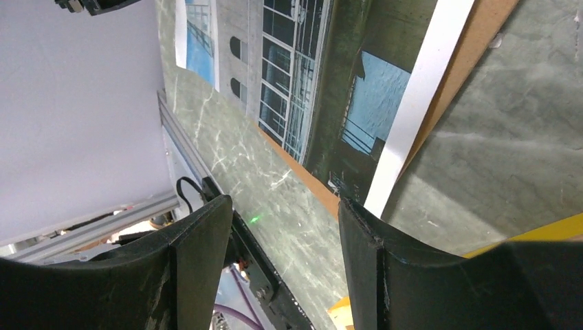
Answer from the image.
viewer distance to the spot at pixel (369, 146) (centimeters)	17
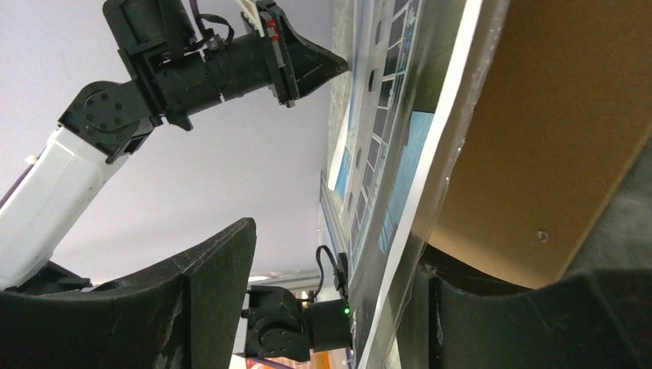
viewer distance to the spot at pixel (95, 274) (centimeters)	71
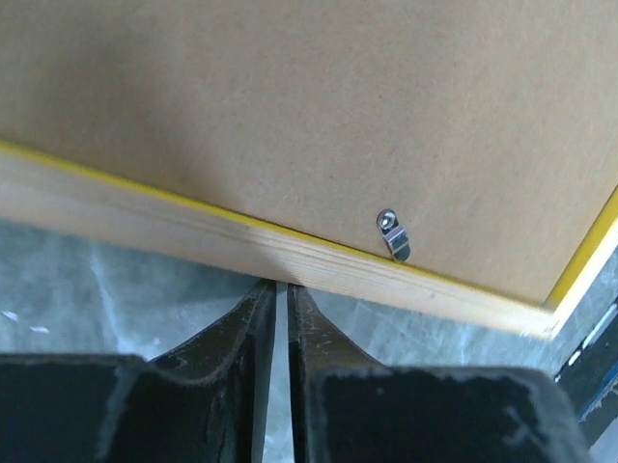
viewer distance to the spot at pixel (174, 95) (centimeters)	11
